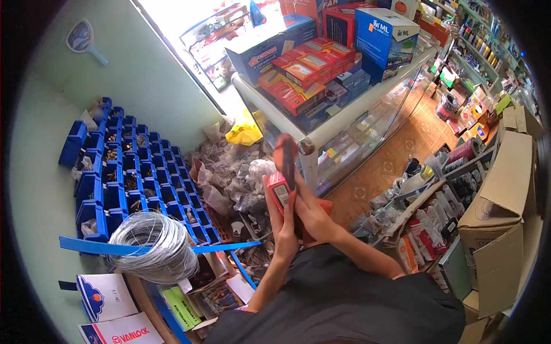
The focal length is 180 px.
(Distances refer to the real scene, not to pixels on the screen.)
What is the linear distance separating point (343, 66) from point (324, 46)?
0.08 meters

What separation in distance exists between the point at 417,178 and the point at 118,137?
2.04 m

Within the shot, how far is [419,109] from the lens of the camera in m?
1.43

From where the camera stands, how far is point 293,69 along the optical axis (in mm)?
379

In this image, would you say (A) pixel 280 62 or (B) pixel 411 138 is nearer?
(A) pixel 280 62

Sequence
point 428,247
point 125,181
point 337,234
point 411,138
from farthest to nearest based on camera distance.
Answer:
point 411,138, point 125,181, point 428,247, point 337,234

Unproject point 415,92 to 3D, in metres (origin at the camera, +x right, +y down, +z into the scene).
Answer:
(1.588, -0.970, 1.416)

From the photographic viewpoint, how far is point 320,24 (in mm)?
367

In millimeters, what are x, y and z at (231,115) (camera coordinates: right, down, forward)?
(-506, -640, 1756)

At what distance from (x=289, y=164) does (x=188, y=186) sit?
125.0cm

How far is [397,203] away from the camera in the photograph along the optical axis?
1.13m

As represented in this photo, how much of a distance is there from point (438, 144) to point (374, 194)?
3.095 ft

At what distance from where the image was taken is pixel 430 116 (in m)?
1.34

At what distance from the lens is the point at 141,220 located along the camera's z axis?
37.4cm

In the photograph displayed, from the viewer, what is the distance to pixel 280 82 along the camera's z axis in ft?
1.38

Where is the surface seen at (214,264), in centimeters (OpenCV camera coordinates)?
(-27.5, 38.3, 65.2)

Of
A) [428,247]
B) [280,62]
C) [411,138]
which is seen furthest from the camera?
[411,138]

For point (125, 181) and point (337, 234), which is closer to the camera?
point (337, 234)

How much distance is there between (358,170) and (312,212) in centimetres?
136.0

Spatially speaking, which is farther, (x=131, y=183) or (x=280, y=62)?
(x=131, y=183)

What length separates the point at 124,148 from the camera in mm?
815

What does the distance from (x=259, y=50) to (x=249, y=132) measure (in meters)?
1.13

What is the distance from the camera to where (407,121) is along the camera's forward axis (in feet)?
4.70
